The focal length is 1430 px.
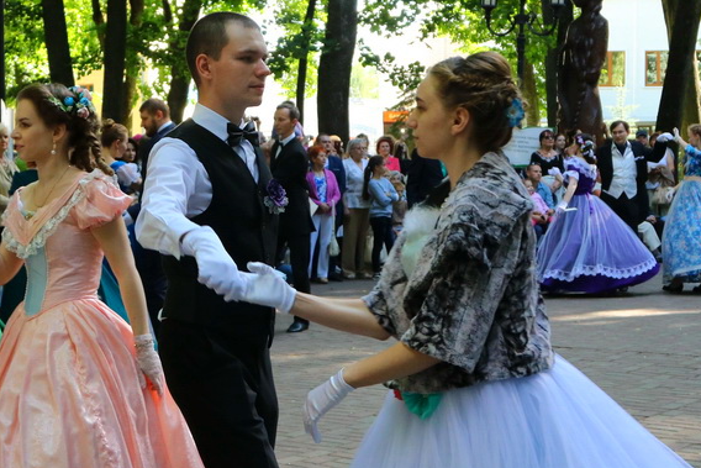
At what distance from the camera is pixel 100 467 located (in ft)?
15.5

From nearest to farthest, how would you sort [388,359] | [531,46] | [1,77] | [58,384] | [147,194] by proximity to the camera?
[388,359], [147,194], [58,384], [1,77], [531,46]

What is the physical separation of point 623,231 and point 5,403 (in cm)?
1358

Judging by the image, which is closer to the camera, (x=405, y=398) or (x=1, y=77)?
(x=405, y=398)

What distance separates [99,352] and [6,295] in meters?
6.73

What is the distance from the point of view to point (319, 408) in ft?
11.4

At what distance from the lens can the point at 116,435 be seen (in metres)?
4.80

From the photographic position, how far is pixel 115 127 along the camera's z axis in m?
10.9

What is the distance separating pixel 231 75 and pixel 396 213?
15887 millimetres

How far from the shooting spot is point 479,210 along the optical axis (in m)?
3.22

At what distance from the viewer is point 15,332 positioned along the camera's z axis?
502cm

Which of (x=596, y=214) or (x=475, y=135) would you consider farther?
(x=596, y=214)

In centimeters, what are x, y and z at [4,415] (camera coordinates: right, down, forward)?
(-119, 62, 482)

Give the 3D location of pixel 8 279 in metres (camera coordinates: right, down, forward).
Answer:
(-1.29, 0.17, 5.28)

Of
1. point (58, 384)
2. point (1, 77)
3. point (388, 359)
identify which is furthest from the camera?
point (1, 77)

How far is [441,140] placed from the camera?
3.43 metres

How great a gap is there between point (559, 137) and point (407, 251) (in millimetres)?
16784

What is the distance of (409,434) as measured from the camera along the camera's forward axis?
11.0ft

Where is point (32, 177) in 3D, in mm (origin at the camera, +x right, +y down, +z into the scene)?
(-2164, -391, 9613)

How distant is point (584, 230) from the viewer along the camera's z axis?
17.5m

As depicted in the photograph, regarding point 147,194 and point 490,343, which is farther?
point 147,194

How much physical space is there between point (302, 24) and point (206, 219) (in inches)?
762

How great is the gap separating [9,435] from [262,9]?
25.3 m
